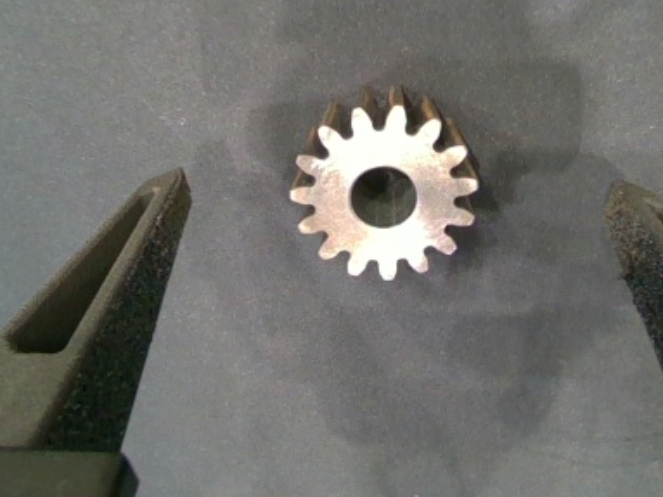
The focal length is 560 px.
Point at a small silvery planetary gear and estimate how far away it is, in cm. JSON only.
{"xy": [386, 182], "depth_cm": 13.7}
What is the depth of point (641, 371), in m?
0.172
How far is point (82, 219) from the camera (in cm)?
15.9
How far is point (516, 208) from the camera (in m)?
0.152
